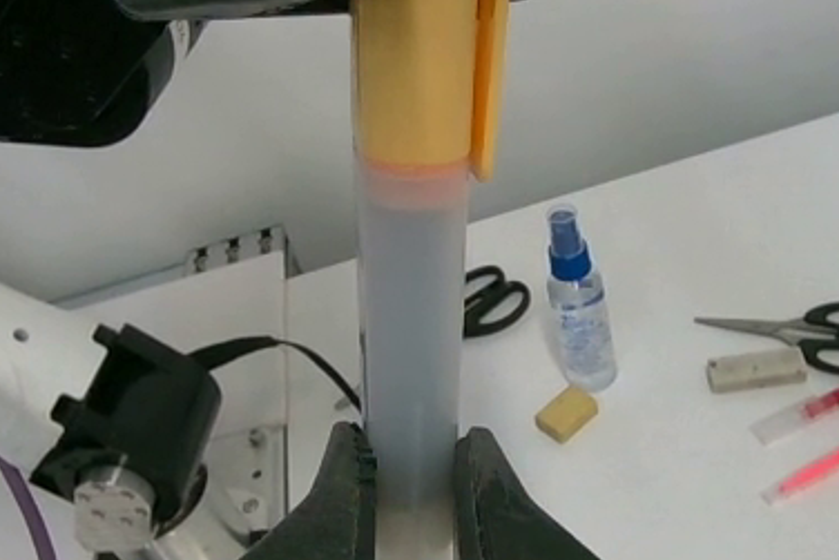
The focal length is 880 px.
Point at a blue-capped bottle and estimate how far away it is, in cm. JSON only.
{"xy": [579, 291], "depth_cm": 49.4}
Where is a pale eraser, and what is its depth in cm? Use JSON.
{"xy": [757, 369], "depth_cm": 51.3}
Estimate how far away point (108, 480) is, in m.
0.389
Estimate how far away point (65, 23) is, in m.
0.239
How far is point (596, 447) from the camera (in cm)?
51.4
